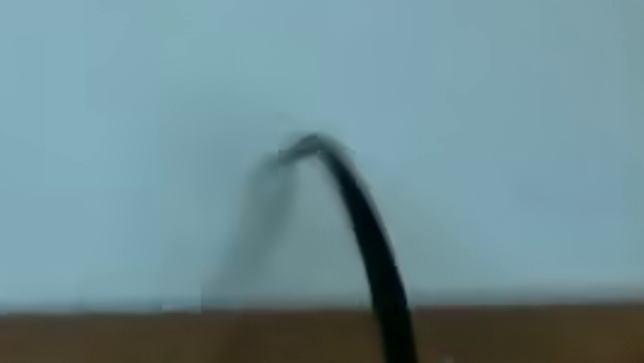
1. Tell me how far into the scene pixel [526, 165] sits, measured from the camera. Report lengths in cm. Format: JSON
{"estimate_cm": 60.0}
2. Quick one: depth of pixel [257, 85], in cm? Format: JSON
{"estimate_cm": 51.5}
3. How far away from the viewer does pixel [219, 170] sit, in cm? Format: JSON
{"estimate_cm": 56.2}
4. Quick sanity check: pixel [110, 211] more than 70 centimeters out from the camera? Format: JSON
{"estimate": false}
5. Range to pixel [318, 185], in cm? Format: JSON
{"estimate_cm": 58.4}
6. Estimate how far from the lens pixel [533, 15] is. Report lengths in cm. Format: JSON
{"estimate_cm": 50.5}
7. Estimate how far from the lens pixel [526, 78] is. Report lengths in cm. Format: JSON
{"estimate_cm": 54.1}
